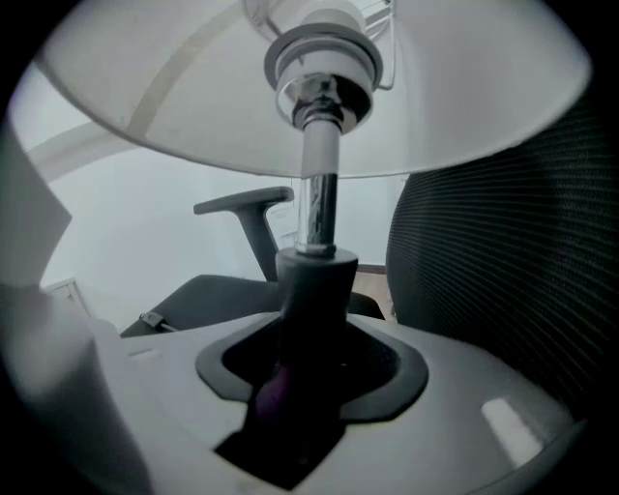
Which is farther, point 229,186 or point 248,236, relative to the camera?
point 229,186

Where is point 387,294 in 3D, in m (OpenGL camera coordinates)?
(0.488, -0.329, -0.872)

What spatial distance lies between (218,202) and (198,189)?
71.2cm

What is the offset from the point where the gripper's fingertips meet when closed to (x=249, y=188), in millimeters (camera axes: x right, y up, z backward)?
(-425, 434, -798)

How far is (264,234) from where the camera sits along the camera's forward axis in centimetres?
26.6

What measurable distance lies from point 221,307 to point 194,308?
6.5cm

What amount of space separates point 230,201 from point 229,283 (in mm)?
168

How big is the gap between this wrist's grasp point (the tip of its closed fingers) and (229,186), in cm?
99.4

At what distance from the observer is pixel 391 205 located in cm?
82.5

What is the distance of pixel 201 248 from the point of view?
0.732m

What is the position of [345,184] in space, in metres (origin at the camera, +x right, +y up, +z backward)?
(0.219, 0.402, -0.922)

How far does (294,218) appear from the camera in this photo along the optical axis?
1.104m

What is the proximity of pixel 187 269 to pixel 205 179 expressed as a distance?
0.546 metres

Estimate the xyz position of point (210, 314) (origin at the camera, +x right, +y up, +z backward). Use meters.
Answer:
(-0.169, -0.116, -0.198)

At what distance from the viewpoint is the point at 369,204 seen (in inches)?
35.42

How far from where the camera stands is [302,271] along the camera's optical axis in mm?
67

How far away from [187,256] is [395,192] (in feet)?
4.117

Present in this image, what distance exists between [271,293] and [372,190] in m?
0.871

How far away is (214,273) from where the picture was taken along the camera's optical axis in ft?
2.540

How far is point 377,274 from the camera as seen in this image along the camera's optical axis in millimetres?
1090

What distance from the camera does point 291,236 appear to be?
1.098 m
